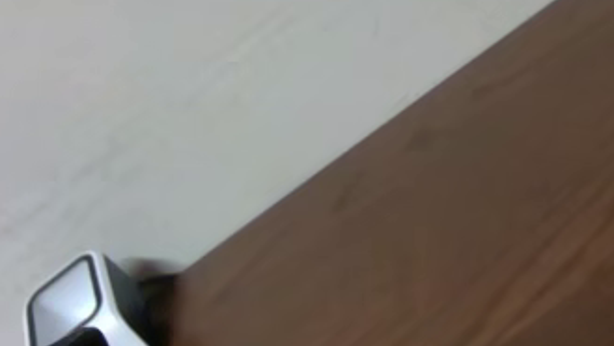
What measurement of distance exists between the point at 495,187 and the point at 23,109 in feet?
1.425

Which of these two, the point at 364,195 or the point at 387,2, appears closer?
the point at 364,195

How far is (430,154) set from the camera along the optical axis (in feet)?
1.684

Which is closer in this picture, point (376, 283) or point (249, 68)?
point (376, 283)

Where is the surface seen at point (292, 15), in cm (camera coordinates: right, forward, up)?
(-1.2, 58.3, 14.9)

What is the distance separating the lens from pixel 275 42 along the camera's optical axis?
59.1 centimetres

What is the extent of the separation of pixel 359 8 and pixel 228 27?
0.409 ft

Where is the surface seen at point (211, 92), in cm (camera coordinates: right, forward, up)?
(-8.9, 60.4, 7.8)

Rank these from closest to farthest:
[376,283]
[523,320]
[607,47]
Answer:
[523,320] < [376,283] < [607,47]

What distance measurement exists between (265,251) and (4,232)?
10.25 inches

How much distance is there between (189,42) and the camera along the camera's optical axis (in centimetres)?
58.6

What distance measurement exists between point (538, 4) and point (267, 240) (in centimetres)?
36.4

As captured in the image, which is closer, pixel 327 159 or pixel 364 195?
pixel 364 195

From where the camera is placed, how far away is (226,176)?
637 millimetres

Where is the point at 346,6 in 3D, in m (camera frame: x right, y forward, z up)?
(0.039, 0.582, 0.160)

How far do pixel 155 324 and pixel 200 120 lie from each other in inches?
7.81

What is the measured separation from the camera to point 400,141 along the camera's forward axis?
1.869 feet

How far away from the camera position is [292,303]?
18.93 inches

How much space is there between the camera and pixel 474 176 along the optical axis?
0.444 meters

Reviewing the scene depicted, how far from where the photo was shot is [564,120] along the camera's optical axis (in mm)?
423

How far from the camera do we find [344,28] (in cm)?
59.1

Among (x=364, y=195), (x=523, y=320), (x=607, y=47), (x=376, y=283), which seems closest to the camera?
(x=523, y=320)

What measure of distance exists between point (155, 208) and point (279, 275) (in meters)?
0.182
